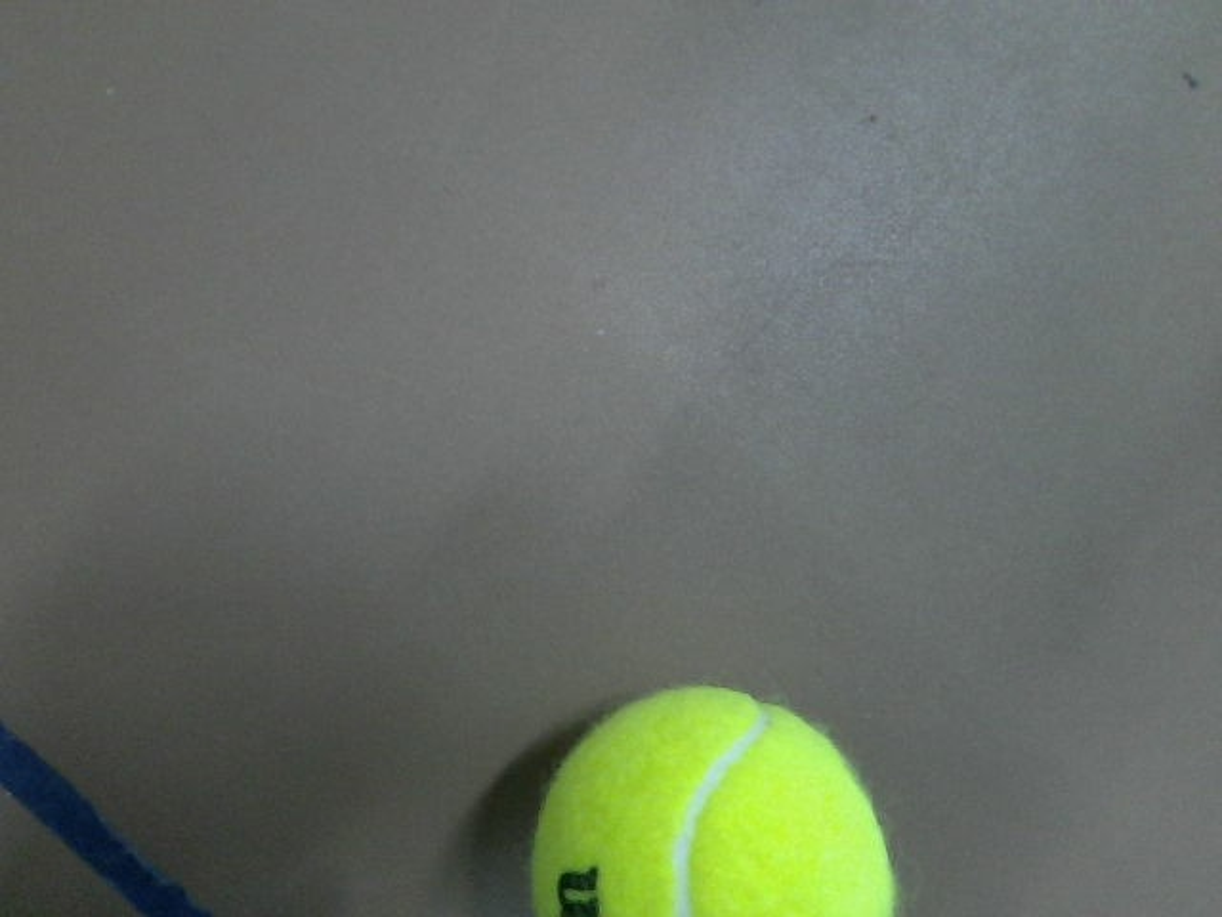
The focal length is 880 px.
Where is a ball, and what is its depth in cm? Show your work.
Location: (701, 803)
Edges: (545, 801), (869, 801)
Apparent span = 869 - 545 = 324 px
Real span ~ 5.7 cm
Depth = focal length * real span / apparent span = 880 * 5.7 / 324 = 15.5 cm
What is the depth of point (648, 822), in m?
0.14
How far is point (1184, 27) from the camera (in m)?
0.22
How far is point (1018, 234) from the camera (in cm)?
21.0
